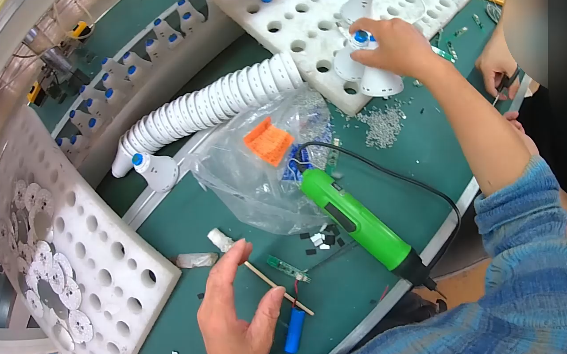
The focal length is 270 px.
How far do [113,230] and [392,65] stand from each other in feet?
1.549

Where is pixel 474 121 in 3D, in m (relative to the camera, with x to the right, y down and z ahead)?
(0.206, -0.060, 0.238)

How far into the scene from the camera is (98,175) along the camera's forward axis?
449 millimetres

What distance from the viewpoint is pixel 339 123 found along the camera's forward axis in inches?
17.02

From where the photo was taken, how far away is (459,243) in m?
0.505

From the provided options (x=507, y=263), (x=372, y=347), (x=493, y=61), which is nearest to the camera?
(x=507, y=263)

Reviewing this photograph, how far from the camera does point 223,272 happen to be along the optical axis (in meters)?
0.219

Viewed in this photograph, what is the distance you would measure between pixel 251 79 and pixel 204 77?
0.656ft

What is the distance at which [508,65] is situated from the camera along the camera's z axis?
322mm

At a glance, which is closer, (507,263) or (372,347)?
(507,263)

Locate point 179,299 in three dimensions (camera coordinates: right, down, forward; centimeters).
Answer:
(-17.5, 20.0, 39.1)

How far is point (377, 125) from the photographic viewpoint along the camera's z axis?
41.7 cm

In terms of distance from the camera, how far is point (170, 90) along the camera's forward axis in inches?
19.94

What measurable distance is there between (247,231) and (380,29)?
343mm

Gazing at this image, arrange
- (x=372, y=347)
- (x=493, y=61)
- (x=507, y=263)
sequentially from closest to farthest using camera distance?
(x=507, y=263), (x=372, y=347), (x=493, y=61)

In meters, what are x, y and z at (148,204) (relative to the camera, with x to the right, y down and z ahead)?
(-0.247, 0.051, 0.450)

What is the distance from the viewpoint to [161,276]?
366 mm

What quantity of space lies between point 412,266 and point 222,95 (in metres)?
0.368

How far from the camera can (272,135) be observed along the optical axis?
379 mm

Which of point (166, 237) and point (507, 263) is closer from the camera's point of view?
point (507, 263)

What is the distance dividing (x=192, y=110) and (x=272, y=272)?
0.914ft

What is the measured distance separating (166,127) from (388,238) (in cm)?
38.7
